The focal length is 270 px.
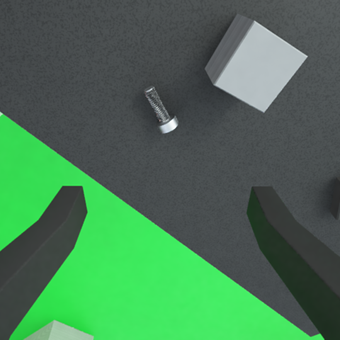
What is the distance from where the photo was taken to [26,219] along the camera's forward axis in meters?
1.14

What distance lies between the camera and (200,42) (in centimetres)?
21.7

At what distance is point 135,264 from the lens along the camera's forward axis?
1.33 m

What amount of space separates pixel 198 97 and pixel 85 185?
2.916 ft

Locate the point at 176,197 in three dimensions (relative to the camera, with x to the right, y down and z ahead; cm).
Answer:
(0.7, 3.1, 30.7)

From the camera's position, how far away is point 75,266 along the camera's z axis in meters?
1.33

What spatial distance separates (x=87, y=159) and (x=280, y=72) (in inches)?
7.46

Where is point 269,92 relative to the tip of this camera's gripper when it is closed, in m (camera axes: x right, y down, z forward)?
(0.072, -0.069, 0.068)

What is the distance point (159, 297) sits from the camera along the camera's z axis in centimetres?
150.1

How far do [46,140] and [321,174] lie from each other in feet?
0.94

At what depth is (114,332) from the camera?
171.0 cm

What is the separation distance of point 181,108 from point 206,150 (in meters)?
0.05

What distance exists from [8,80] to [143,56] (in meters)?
0.12

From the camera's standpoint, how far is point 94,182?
1040 millimetres

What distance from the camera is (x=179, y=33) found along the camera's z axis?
0.21 meters

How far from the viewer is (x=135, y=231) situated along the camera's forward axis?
1.20 metres

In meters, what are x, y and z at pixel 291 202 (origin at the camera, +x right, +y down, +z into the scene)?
(0.139, 0.037, 0.318)

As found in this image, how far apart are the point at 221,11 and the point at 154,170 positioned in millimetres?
154

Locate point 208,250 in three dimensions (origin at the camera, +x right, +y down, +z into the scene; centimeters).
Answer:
(5.1, 10.5, 36.1)
